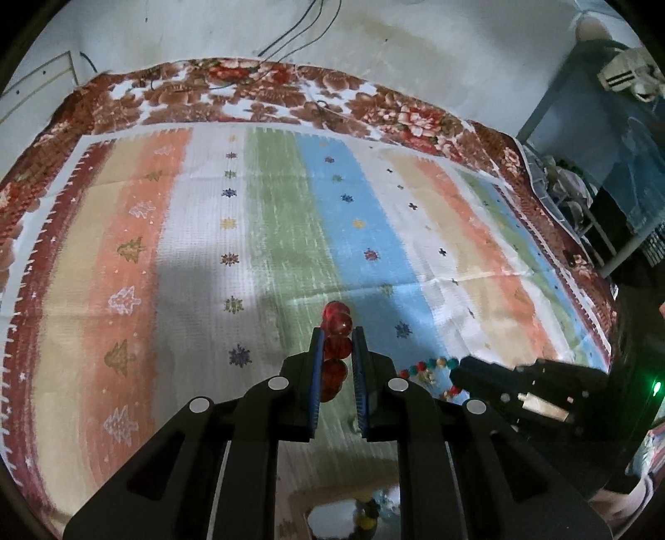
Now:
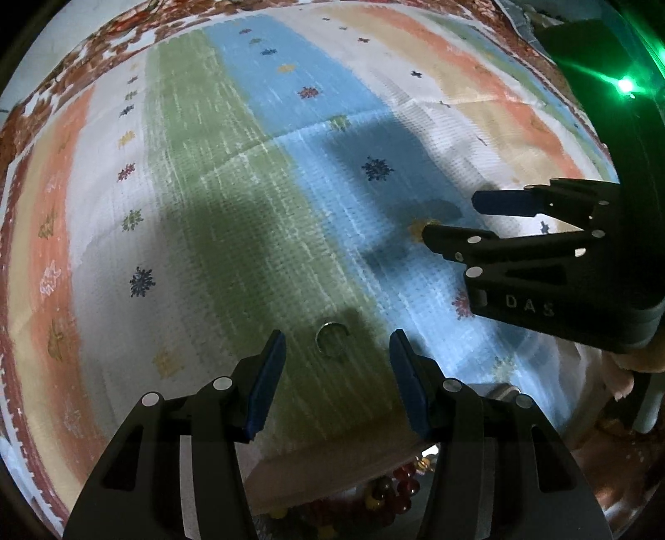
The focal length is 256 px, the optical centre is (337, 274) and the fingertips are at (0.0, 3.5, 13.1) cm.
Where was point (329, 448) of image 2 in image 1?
[341, 490]
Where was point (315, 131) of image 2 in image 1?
[372, 293]
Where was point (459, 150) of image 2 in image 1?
[454, 322]
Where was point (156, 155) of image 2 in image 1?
[259, 261]
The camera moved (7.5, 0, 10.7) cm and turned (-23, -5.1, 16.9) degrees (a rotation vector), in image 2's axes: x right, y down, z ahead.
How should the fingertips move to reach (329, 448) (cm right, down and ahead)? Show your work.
Same point in image 1: (341, 490)
Lens distortion: too large to triangulate
Depth ≈ 11.6 cm
Right of the camera ≈ -0.4 cm
Down from the camera ≈ 9.5 cm
Offset = (right, down, depth) - fingertips = (-0.4, 9.5, 11.6) - (0.0, 3.5, 13.1) = (-0.4, 6.0, -1.5) cm
If I closed now, would that point be between the fingertips? no
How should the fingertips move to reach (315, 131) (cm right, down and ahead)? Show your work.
Same point in image 1: (372, 293)
Lens distortion: large, but it mostly cancels out here
With the camera's turn undone = (372, 293) rotated by (23, 5.1, -16.9) degrees = (387, 172)
Disparity in x = 387 - 315 = 72 px
Pixels from centre = 387 - 337 = 50 px
Depth = (focal length * move right - pixels from centre * move ahead) / disparity = (256 * 7.5 - 50 * 10.7) / 72 = (1920 - 535) / 72 = 1385 / 72 = 19.2 cm
Right of the camera ≈ -1.8 cm
Down from the camera ≈ -12.1 cm
Offset = (right, down, depth) - fingertips = (-1.8, -12.1, 19.2) - (0.0, 3.5, 13.1) = (-1.8, -15.6, 6.1) cm
If I closed now, would that point be between the fingertips? no
